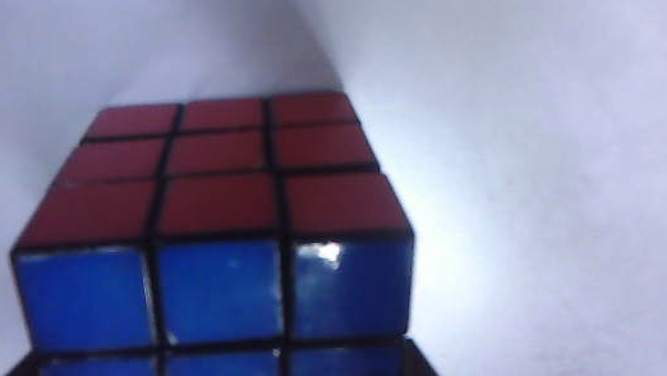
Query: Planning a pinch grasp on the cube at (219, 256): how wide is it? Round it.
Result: About 2 cm.
